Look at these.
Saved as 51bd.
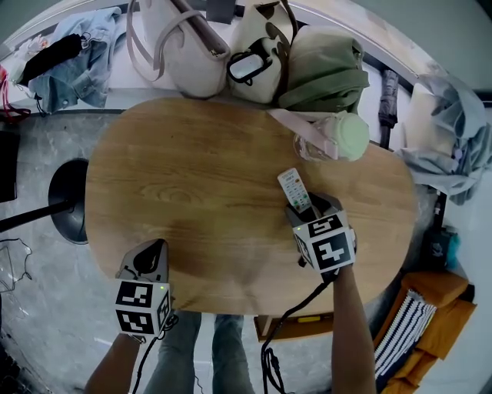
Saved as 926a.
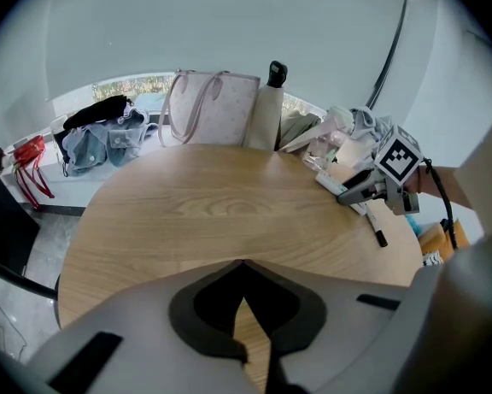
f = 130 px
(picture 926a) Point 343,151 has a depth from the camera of 62.8 cm.
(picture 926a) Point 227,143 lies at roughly 33.0 cm from the camera.
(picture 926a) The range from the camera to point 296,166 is 33.6 cm.
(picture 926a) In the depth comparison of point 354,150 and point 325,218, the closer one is point 325,218.
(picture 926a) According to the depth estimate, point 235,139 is 32.9 cm from the camera.
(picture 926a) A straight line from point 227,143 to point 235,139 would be 2.3 cm long.
